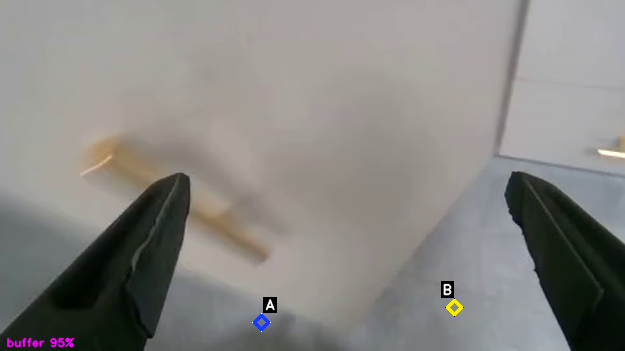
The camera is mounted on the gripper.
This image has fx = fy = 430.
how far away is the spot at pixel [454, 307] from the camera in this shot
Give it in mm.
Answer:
742
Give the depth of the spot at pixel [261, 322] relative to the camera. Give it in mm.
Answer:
831
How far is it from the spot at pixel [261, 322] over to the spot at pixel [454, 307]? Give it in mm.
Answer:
367
